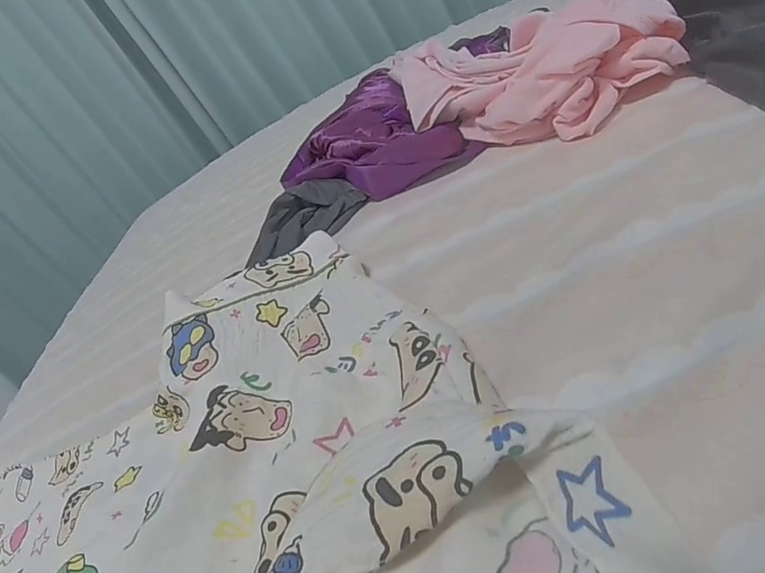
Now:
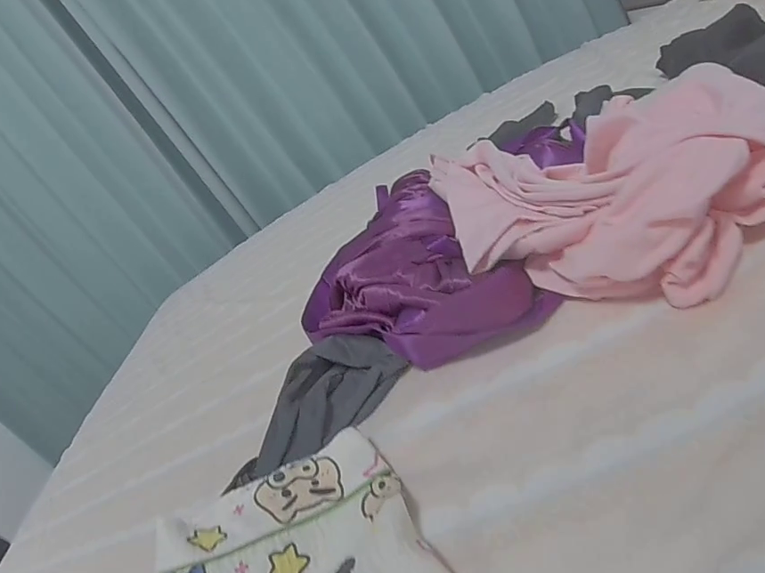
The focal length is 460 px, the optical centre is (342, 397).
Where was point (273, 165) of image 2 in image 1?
[247, 88]
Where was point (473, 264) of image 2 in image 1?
[418, 124]
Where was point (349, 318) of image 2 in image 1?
[320, 166]
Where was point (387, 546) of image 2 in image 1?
[346, 279]
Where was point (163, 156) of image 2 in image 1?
[141, 77]
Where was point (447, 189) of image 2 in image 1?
[401, 75]
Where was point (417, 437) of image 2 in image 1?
[370, 236]
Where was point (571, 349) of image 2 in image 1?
[486, 172]
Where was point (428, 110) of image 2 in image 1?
[398, 38]
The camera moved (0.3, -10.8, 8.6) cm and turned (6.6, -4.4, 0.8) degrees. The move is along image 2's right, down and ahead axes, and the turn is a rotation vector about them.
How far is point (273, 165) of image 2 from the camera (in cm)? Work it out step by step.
Match in image 1: (247, 88)
Lens distortion: too large to triangulate
Estimated depth ≈ 131.8 cm
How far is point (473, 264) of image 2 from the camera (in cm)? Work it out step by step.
Match in image 1: (418, 124)
Lens distortion: too large to triangulate
Estimated depth ≈ 30.0 cm
